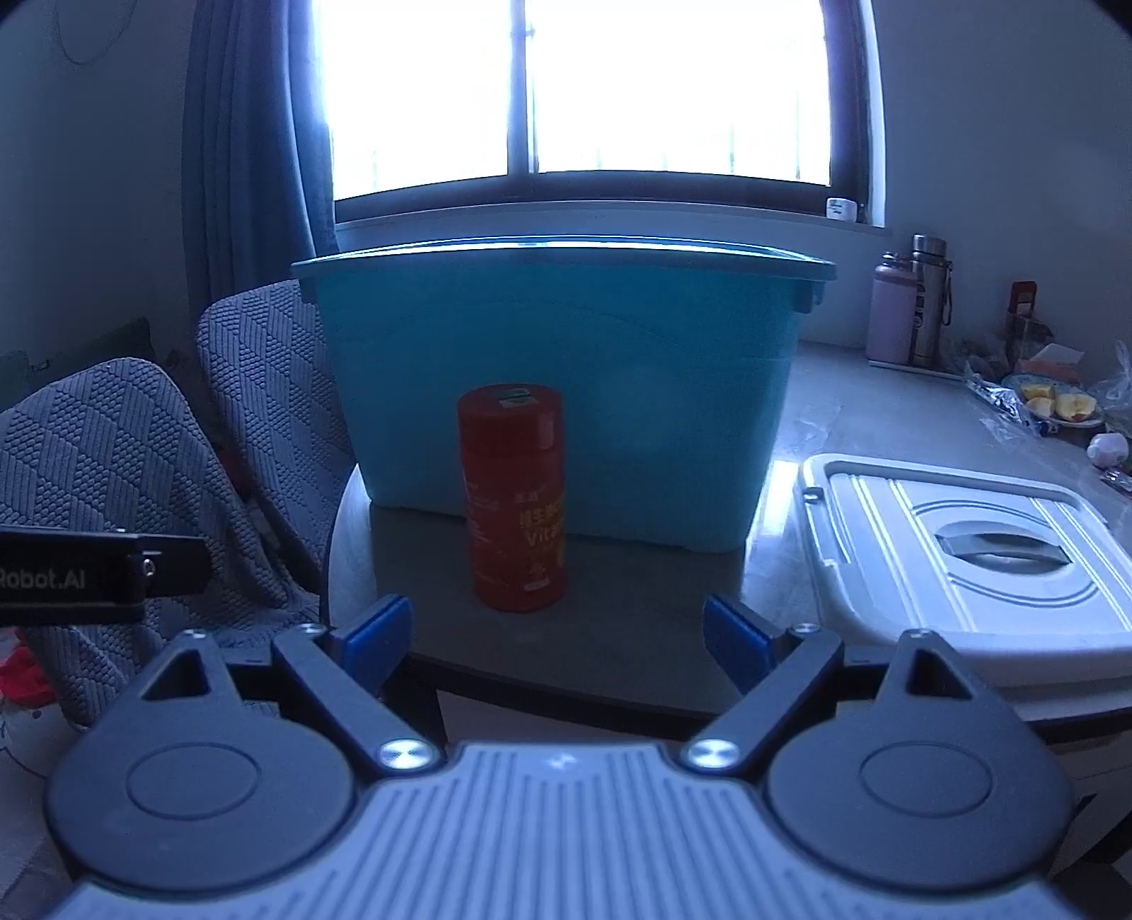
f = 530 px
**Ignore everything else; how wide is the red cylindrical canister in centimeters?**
Roughly 4.7 centimetres.

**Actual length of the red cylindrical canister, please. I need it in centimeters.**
Probably 11.7 centimetres.

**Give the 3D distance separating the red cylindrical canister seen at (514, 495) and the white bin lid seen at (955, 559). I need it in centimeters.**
Approximately 28.6 centimetres.

